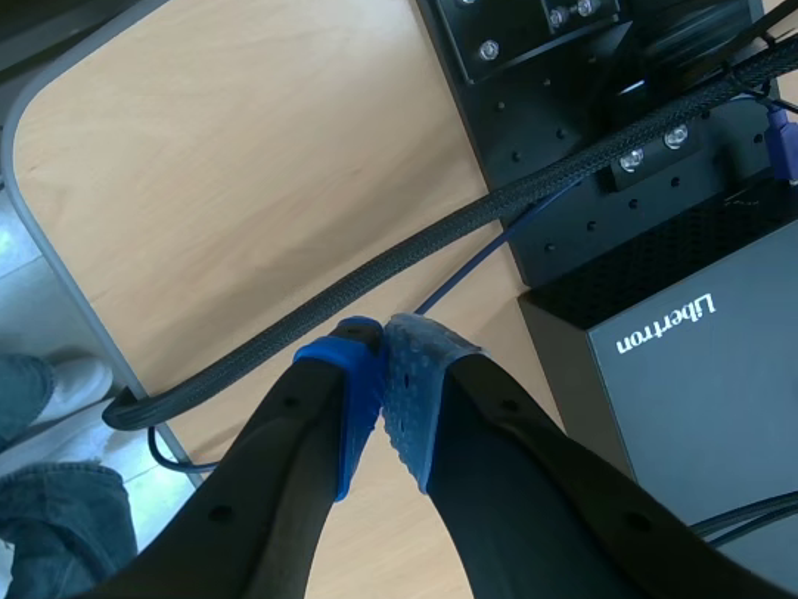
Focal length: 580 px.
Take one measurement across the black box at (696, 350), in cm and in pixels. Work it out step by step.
True span ≈ 16.8 cm
Opposite edges: (652, 229), (752, 500)
Span in the image = √((752 - 652)² + (500 - 229)²) = 289 px
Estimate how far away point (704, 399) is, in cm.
31.1
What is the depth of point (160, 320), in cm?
32.6
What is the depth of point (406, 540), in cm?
39.1
